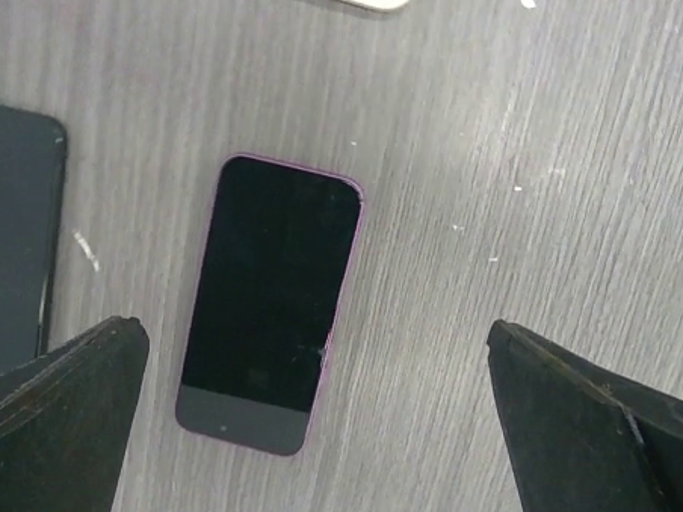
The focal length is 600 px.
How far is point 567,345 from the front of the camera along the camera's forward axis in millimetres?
286

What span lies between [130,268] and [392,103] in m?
0.153

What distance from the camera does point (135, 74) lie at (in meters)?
0.278

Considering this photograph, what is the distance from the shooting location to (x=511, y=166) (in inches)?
10.66

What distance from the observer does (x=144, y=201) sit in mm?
291

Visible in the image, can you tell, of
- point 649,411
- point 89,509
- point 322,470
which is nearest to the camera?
point 649,411

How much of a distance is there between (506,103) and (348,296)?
11.6 centimetres

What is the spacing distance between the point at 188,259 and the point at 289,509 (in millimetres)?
147

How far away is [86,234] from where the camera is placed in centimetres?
29.7

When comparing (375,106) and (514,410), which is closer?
(514,410)

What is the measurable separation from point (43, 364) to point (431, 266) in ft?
0.667

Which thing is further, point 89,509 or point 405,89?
point 405,89

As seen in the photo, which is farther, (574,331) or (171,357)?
(171,357)

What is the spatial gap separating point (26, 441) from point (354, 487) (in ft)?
0.820

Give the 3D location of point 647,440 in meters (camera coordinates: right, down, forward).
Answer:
(0.041, 0.024, 0.079)

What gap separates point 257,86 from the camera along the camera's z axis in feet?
0.898

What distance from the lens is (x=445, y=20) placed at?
10.24 inches

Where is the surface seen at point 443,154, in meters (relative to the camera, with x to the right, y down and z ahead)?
(0.047, -0.046, 0.273)

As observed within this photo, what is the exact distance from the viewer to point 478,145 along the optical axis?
270 mm

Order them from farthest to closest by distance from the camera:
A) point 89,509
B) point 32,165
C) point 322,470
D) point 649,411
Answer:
point 322,470, point 32,165, point 89,509, point 649,411

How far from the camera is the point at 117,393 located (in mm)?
127

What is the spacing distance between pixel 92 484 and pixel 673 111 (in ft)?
0.868

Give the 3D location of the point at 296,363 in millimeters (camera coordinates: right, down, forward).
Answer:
(-22, 53, 292)
